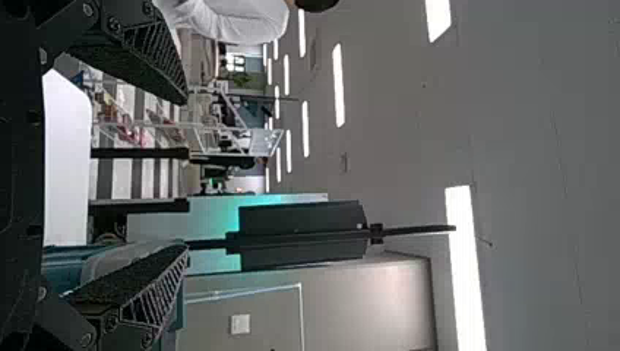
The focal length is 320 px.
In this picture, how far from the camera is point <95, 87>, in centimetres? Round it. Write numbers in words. One hundred seventy-nine centimetres.
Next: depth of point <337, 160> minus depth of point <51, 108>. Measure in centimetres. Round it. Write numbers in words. Four hundred six centimetres.
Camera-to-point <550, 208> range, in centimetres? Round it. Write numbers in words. One hundred sixty-four centimetres.
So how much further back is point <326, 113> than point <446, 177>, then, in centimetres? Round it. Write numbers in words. Two hundred eighty centimetres.
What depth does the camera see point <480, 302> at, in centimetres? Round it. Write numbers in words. Two hundred one centimetres.
